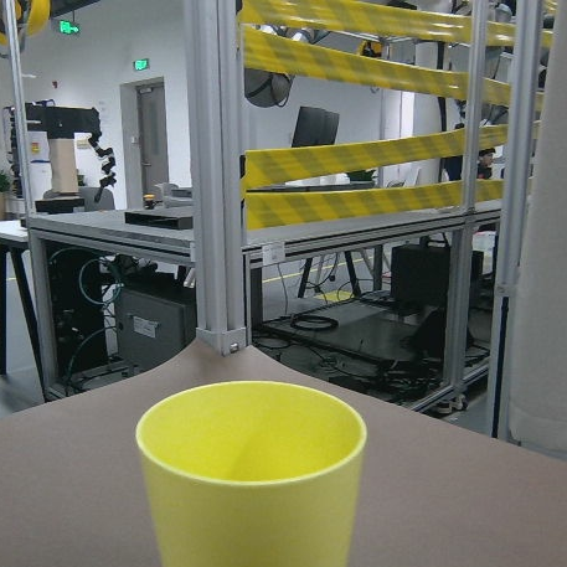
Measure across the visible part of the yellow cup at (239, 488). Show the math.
Actual span ~ 6.6 cm
Edges: (147, 488), (357, 488)
Span in pixels = 357 - 147 = 210 px
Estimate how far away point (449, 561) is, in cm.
26.3
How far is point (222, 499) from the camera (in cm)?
16.3
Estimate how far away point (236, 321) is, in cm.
51.8
